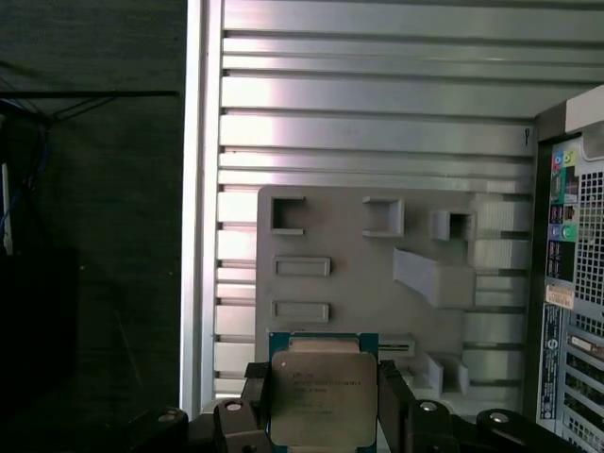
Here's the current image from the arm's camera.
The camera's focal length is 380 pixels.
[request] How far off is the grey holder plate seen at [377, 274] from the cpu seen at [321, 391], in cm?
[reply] Just about 25.0 cm.
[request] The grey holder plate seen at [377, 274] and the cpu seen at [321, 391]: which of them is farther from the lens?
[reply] Probably the grey holder plate.
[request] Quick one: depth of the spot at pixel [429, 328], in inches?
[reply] Its depth is about 15.3 in.
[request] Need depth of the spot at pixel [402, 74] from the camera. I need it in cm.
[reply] I'd say 38.7 cm.
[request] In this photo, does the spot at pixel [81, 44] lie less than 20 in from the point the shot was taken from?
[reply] no
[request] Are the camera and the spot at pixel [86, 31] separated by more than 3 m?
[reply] no
